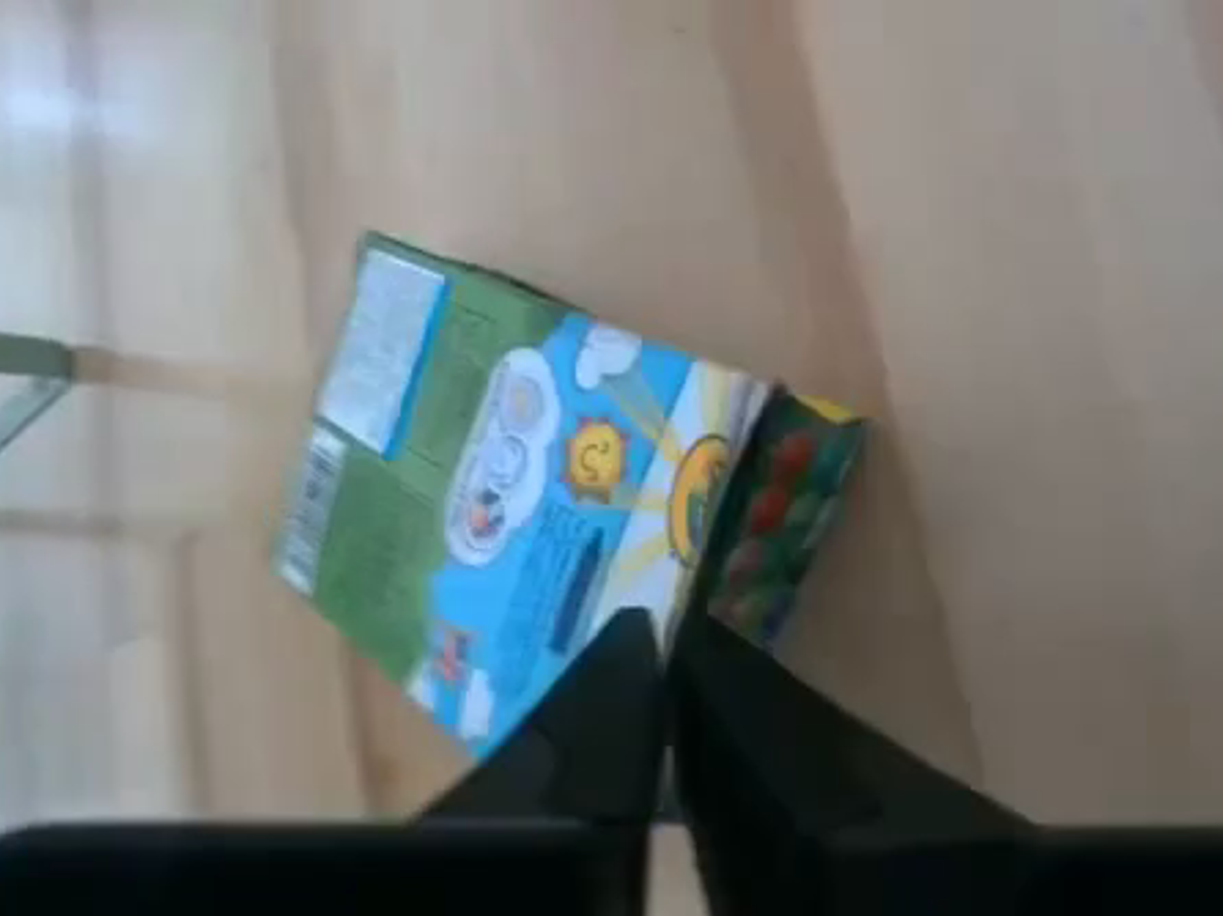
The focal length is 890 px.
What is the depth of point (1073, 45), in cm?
11.5
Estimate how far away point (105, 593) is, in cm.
29.9
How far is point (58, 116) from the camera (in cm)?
34.7
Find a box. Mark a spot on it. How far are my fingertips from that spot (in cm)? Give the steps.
Where the fingertips would meet: pixel (665, 657), depth ~ 11.0 cm
Box: pixel (516, 470), depth ~ 13.3 cm
Ahead = object depth - fingertip depth = 13.3 - 11.0 = 2.3 cm
Right of the fingertips ~ -2.0 cm
Down from the fingertips ~ -2.4 cm
Distance = sqrt(ahead**2 + right**2 + down**2) = sqrt(2.3**2 + (-2.0)**2 + (-2.4)**2) = 3.9 cm
